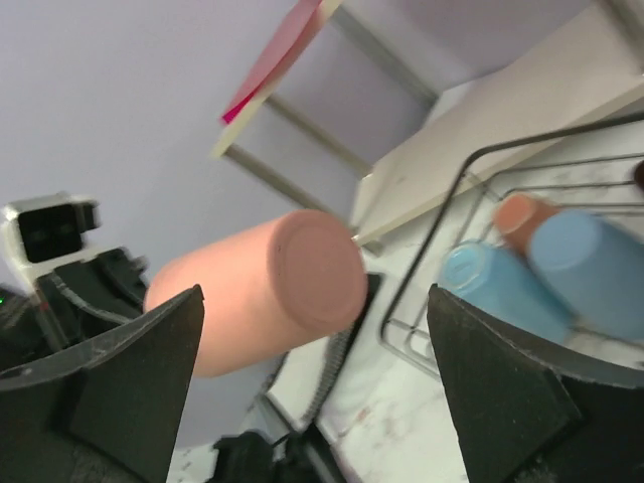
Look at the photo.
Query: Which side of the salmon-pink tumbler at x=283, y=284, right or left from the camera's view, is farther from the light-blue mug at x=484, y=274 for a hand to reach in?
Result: Left.
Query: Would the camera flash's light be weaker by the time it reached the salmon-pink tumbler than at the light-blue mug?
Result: No.
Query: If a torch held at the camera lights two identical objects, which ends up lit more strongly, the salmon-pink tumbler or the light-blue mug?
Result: The salmon-pink tumbler.
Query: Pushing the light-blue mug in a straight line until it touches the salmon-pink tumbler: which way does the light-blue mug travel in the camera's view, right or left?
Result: Left.
